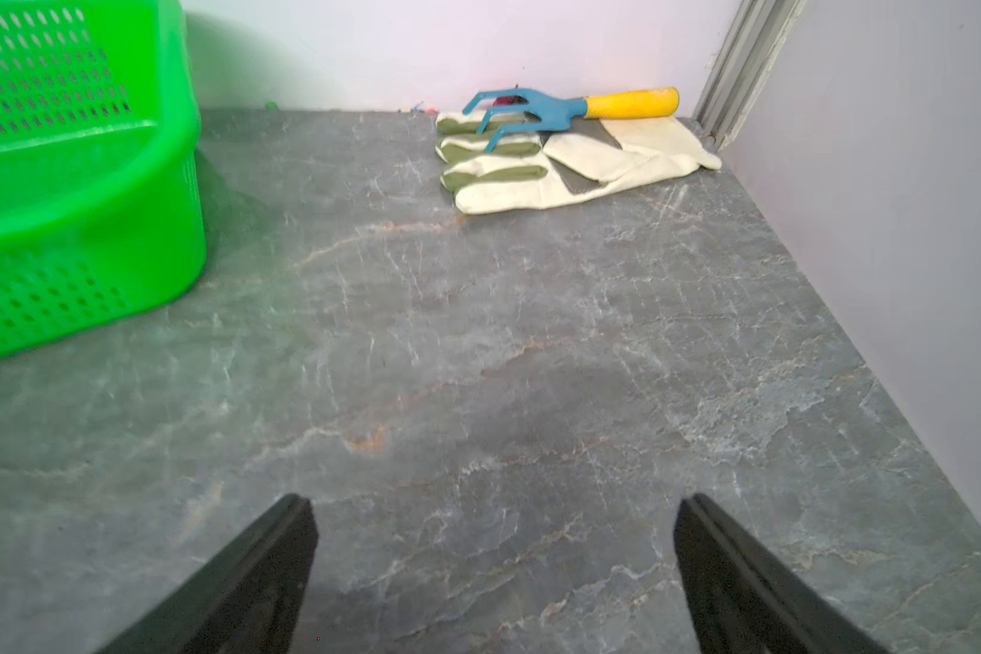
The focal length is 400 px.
fingertip-to-hand rake at pixel (535, 110) distance: 13.3 inches.
